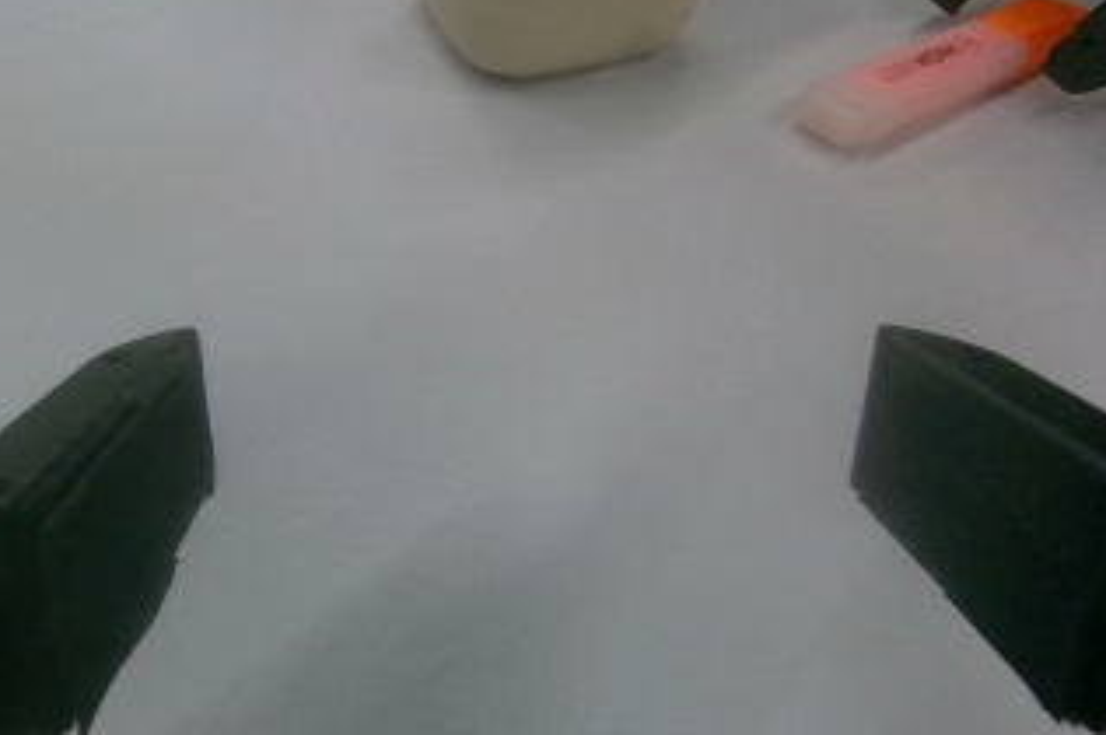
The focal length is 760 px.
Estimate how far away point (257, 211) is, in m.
0.201
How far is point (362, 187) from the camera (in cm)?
20.8
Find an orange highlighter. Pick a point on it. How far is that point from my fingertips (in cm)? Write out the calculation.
Where the fingertips would meet: at (524, 366), depth ≈ 11.4 cm
Orange highlighter: at (915, 85), depth ≈ 22.1 cm
Ahead = object depth - fingertip depth = 22.1 - 11.4 = 10.7 cm
Right of the fingertips ≈ 12.4 cm
Down from the fingertips ≈ -7.5 cm
Straight-line distance = sqrt(ahead^2 + right^2 + down^2) = sqrt(10.7^2 + 12.4^2 + (-7.5)^2) = 18.0 cm
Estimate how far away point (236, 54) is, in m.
0.252
